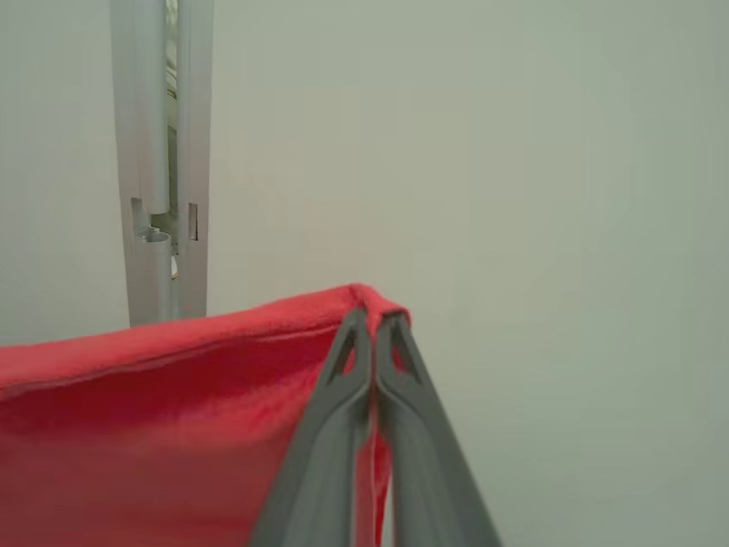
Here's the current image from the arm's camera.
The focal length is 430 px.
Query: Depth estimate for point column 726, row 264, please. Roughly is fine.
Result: 0.42 m
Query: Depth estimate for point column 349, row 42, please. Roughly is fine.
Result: 0.36 m
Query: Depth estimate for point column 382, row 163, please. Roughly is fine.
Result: 0.39 m
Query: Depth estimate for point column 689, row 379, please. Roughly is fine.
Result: 0.46 m
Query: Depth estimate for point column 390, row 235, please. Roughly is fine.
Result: 0.41 m
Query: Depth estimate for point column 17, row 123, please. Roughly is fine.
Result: 0.37 m
